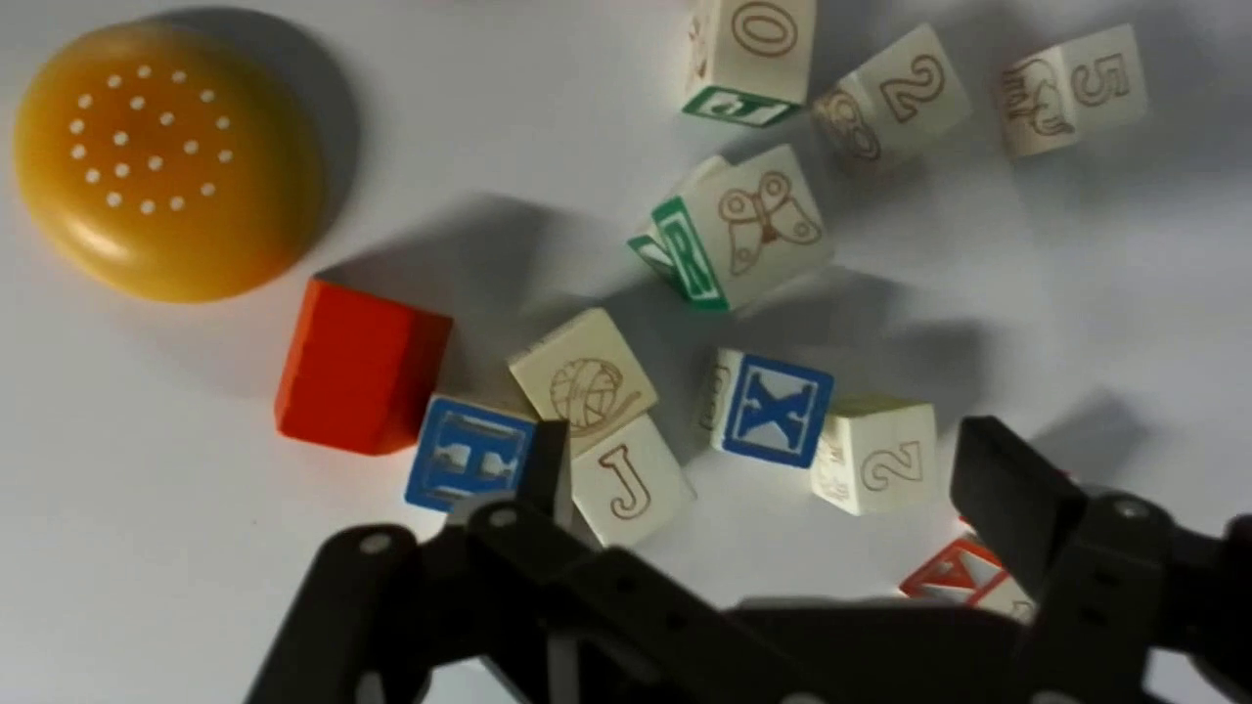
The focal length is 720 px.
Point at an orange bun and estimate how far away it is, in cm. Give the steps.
Location: (161, 161)
Edges: (100, 281), (238, 57)
Span in the image = √((238 − 100)² + (281 − 57)²) = 263 px
True span ≈ 6.8 cm
Depth = focal length × true span ÷ span in the image = 720 × 6.8 ÷ 263 = 18.6 cm
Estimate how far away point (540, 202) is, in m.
0.22
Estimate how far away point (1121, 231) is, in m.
0.27
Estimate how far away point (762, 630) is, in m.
0.09
